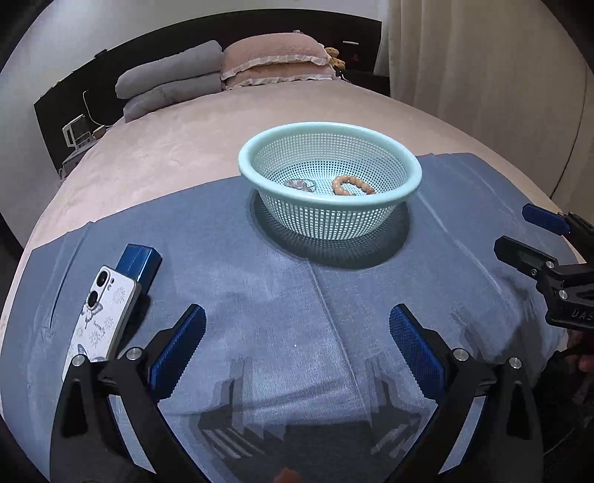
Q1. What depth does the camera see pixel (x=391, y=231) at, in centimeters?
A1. 25.9

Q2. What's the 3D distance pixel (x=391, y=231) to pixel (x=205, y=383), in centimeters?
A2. 25.1

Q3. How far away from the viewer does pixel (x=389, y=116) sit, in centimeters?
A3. 58.8

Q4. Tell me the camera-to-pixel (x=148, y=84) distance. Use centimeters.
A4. 79.6

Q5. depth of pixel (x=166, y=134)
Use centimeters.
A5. 54.2

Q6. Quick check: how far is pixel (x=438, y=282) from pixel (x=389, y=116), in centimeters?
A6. 59.0

